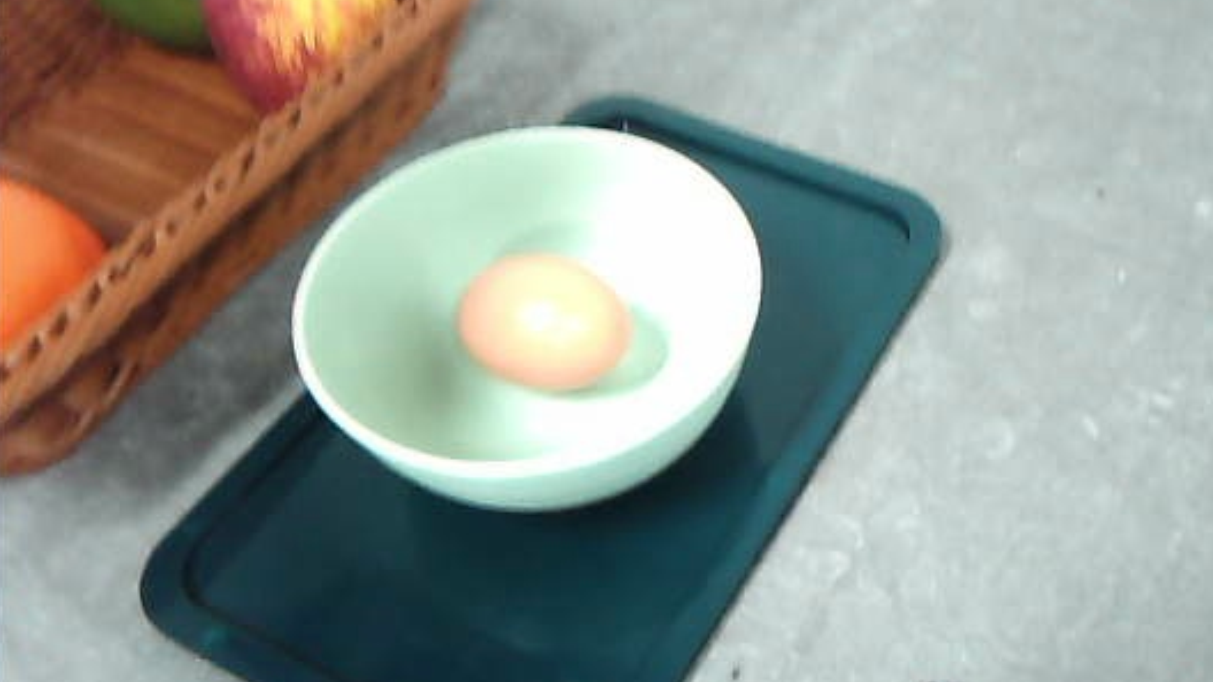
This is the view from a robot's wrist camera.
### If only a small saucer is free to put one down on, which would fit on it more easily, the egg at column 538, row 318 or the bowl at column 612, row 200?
The egg

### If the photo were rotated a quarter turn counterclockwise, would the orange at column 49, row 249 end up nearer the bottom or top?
Bottom

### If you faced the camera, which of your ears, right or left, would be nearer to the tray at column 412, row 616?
Right

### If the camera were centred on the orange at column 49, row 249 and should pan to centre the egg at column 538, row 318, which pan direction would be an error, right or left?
Left

